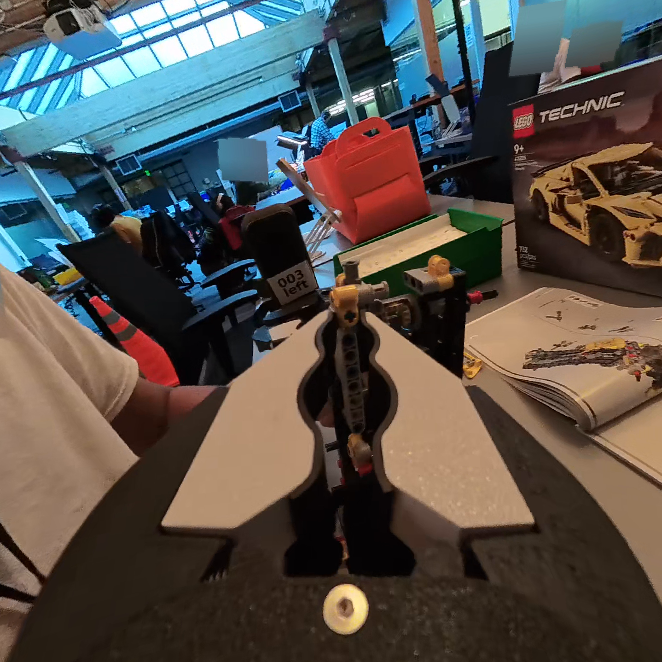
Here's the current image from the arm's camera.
Quick one: depth of the point at 448,300?
(A) 3.9cm
(B) 8.4cm
(C) 17.9cm
(D) 1.8cm
Answer: C
Quick one: depth of the point at 622,518?
(A) 15.9cm
(B) 25.8cm
(C) 9.8cm
Answer: B
Quick one: depth of the point at 328,355?
(A) 24.1cm
(B) 6.7cm
(C) 12.7cm
Answer: C
Quick one: depth of the point at 87,353?
(A) 8.9cm
(B) 19.0cm
(C) 40.9cm
Answer: C
